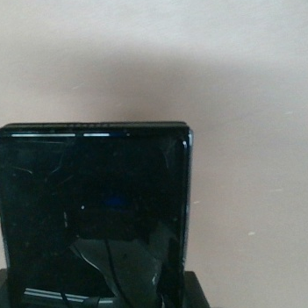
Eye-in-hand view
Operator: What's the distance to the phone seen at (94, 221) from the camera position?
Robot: 12.0 cm
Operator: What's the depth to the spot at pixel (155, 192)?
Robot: 11.8 cm
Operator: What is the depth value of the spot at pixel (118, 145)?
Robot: 11.3 cm
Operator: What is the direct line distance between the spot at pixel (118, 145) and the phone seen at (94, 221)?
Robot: 3.0 cm
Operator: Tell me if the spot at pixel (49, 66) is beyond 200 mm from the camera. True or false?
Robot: true
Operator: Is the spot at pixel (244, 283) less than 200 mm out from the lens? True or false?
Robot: false
